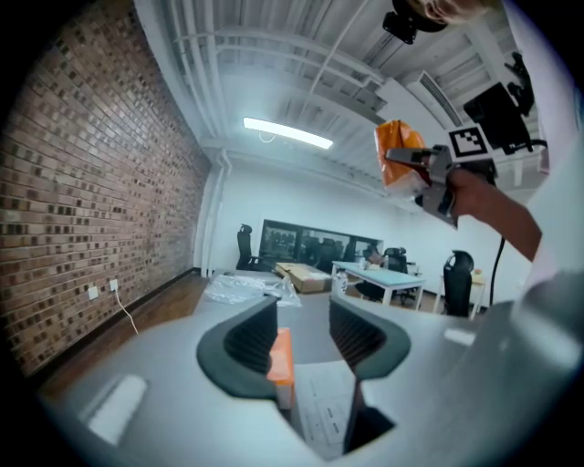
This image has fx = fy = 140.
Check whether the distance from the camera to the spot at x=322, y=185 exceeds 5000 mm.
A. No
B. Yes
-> A
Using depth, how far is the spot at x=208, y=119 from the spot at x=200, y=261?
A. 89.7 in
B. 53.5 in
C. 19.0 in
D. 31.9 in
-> A
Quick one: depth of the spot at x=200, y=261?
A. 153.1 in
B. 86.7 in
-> B
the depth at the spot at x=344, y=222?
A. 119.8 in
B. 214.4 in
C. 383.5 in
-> A
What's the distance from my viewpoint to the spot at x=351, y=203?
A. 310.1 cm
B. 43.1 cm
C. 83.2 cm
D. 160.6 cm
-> A
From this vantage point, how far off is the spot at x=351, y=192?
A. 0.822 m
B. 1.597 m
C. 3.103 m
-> C
